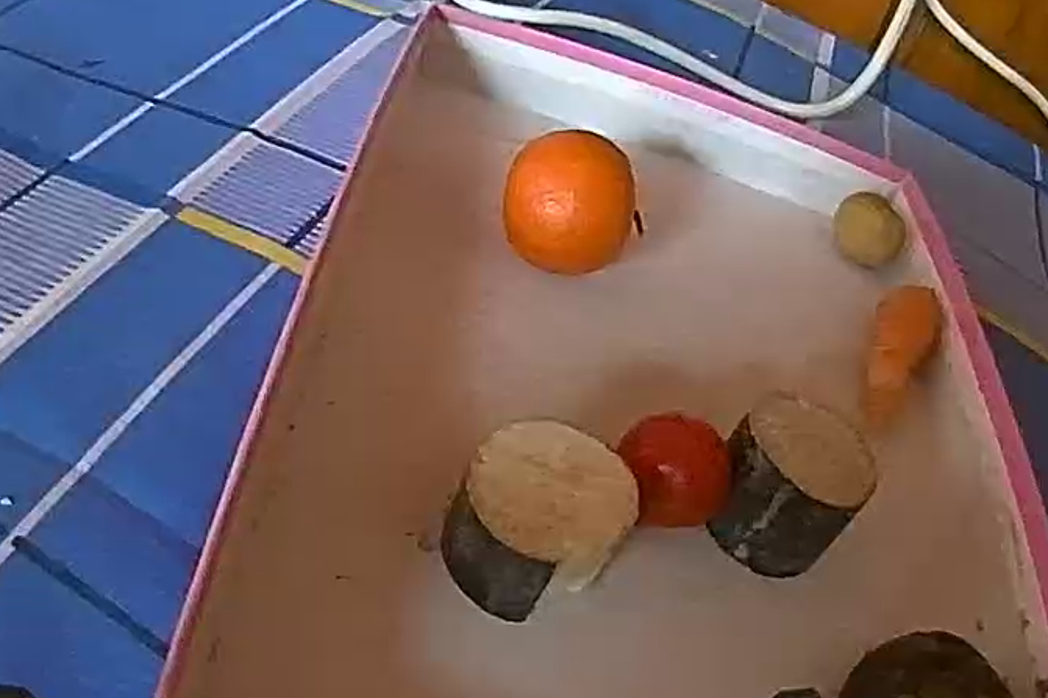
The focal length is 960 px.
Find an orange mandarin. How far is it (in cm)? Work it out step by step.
Pixel: (566, 200)
Edge pixels: (571, 128), (571, 275)
Apparent span = 275 - 128 = 147 px
Actual span ~ 3.9 cm
Depth = focal length * actual span / apparent span = 960 * 3.9 / 147 = 25.5 cm
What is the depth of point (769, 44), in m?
0.426
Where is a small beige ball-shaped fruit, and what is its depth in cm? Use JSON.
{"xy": [872, 228], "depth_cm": 29.5}
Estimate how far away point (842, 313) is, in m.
0.283
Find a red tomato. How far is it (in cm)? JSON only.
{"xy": [677, 467], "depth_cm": 19.4}
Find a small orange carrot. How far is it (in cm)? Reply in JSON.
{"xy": [898, 350], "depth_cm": 25.7}
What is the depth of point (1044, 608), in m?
0.188
